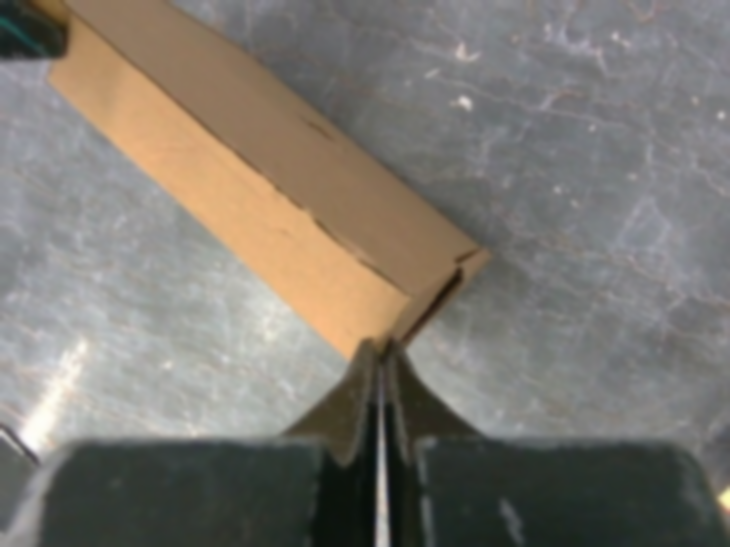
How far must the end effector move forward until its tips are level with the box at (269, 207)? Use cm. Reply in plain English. Only counting the approach direction, the box at (269, 207) is forward of the fingertip plane by 4.4 centimetres.
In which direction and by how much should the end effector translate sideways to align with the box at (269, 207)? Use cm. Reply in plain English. The off-center distance of the box at (269, 207) from the gripper centerline is 3.7 centimetres left.
